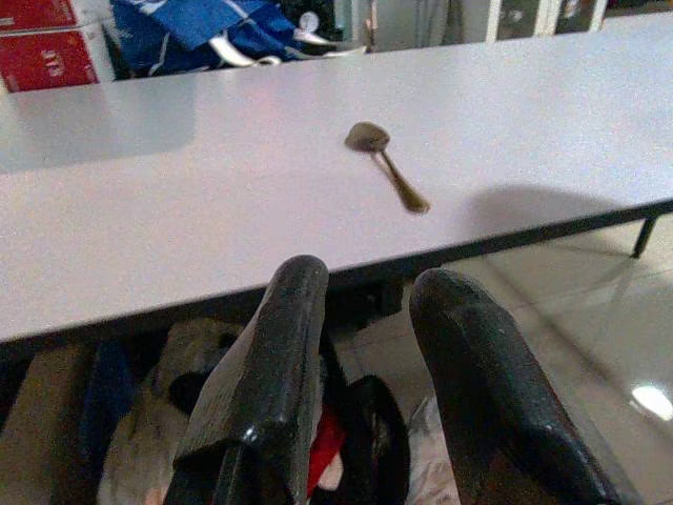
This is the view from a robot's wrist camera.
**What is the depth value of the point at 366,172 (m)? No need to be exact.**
Around 0.37 m

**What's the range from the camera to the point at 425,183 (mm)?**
Around 345 mm

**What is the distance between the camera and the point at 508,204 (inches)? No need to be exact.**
Around 12 in

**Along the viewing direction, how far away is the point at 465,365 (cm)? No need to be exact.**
Around 7 cm

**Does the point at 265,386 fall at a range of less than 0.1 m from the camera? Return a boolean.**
True

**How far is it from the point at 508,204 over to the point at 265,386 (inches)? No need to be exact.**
Around 11 in

